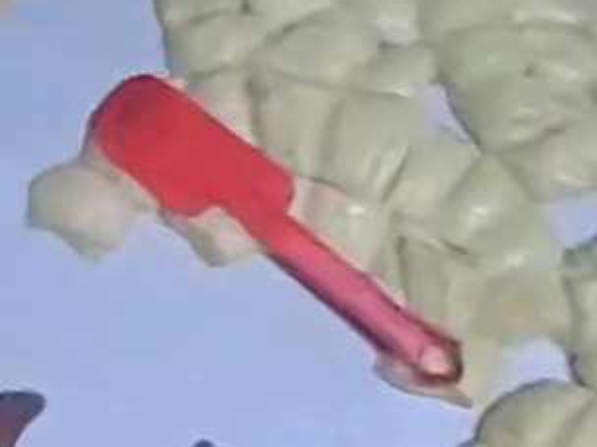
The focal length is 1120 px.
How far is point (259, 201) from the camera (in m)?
0.502
